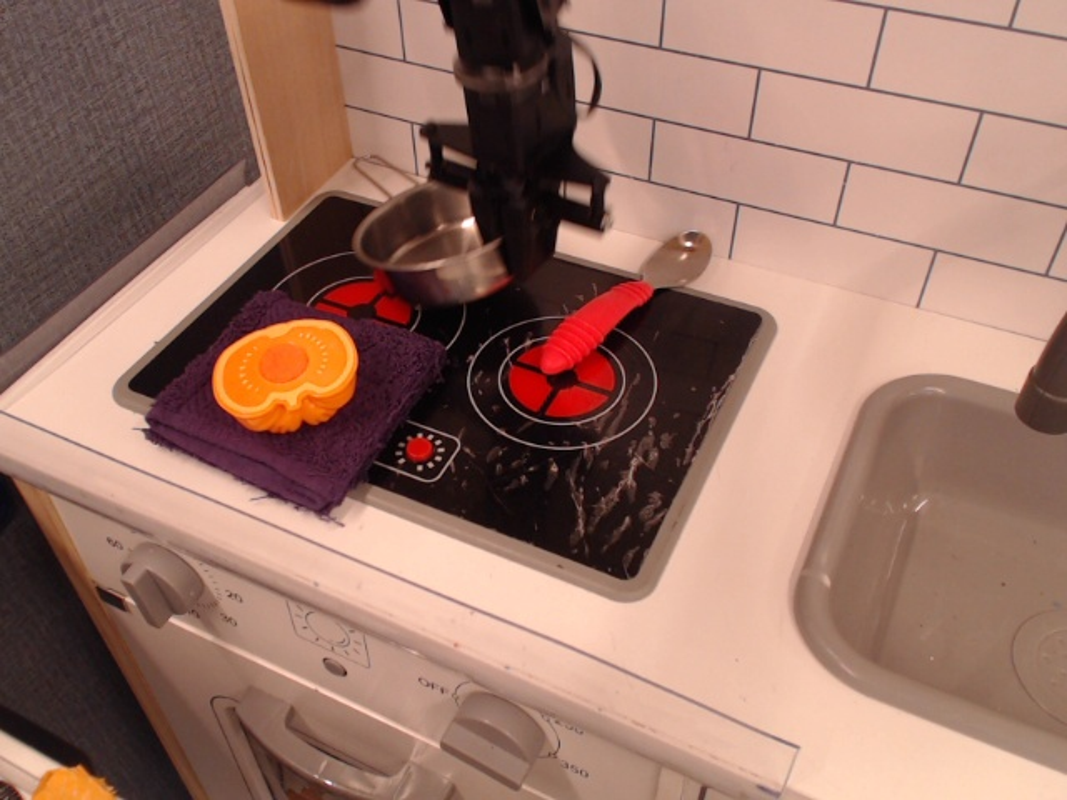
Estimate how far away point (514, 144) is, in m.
0.44
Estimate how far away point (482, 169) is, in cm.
47.5
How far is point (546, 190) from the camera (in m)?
0.46
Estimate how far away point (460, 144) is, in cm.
46.8
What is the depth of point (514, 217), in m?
0.47
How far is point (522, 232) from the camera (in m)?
0.47
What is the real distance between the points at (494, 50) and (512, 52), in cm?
0.8
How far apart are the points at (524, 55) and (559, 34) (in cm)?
3.9
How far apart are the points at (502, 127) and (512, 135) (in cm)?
0.6
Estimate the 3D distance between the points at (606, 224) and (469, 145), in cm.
7.3
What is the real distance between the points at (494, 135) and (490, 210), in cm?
4.3
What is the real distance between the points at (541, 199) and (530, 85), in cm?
5.7
